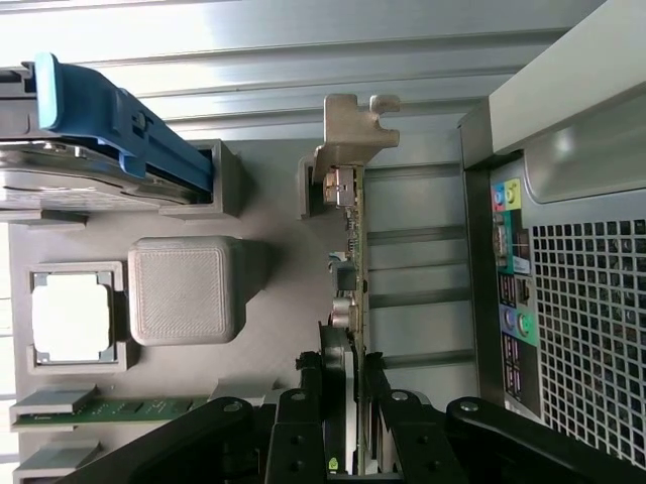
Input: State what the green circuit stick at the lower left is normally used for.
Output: Temporarily storing data as computer memory
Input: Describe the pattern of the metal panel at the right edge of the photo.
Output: The panel has a grid of small square holes.
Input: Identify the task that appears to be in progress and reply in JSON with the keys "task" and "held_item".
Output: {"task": "computer assembly or disassembly", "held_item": "expansion card with a metal bracket"}
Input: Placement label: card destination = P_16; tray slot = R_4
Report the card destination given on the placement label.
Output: The card destination is P_16.
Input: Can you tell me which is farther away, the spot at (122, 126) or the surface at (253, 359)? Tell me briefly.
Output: The farther one is the surface at (253, 359).
